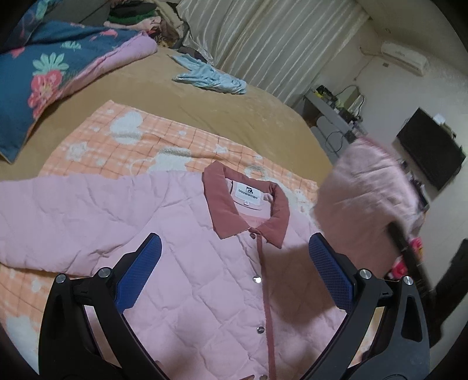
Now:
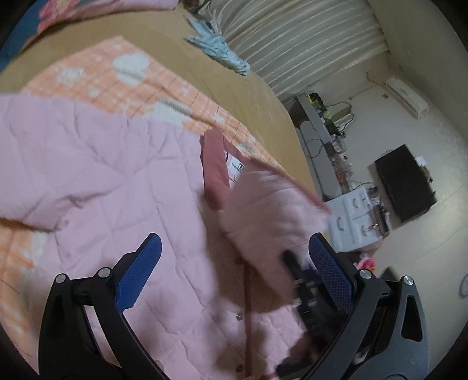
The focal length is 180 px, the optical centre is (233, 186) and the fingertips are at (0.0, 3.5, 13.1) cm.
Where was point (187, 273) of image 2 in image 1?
[203, 297]
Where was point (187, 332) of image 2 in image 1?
[205, 346]
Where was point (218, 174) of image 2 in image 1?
[223, 205]
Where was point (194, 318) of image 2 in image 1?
[212, 334]
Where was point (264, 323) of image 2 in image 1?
[290, 333]
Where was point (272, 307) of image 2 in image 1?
[297, 318]
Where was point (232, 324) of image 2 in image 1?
[252, 337]
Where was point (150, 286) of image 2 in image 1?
[169, 310]
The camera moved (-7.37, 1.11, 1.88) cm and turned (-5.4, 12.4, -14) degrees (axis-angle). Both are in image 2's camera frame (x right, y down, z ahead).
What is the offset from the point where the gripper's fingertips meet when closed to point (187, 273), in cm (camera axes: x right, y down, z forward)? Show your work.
Match in image 1: (203, 297)
Lens distortion: too large to triangulate
Estimated depth ~ 20.8 cm
Right of the camera ~ -6.0 cm
Down from the camera ~ 11.3 cm
From the fingertips = (right, down, depth) - fingertips = (-6.0, 11.3, 20.8) - (0.0, 3.5, 13.1) = (-6.0, 7.8, 7.7) cm
Between the fingers? no
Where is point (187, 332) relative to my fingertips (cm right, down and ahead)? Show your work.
Match in image 1: (205, 346)
Lens distortion: too large to triangulate
Estimated depth ~ 16.0 cm
Right of the camera ~ -5.6 cm
Down from the camera ~ 17.8 cm
From the fingertips = (right, down, depth) - fingertips = (-5.6, 17.8, 16.0) - (0.0, 3.5, 13.1) = (-5.6, 14.3, 2.9) cm
Between the fingers? no
